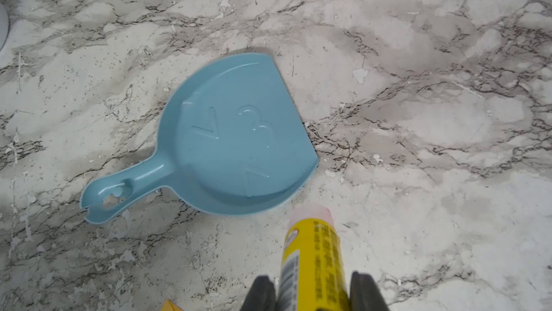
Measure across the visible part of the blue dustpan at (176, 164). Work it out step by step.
True size ≈ 20.6 cm
Edges: (83, 207), (296, 110)
Size in pixels = √((296 - 83)² + (207 - 110)²) = 234 px
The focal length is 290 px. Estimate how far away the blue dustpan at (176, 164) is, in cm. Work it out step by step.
Distance = focal length · true size / size in pixels = 290 · 20.6 / 234 = 25.5 cm
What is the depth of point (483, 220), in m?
0.252
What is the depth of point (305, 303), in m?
0.072
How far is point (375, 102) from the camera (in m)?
0.280
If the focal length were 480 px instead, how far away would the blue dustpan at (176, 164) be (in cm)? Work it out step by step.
Distance = focal length · true size / size in pixels = 480 · 20.6 / 234 = 42.3 cm
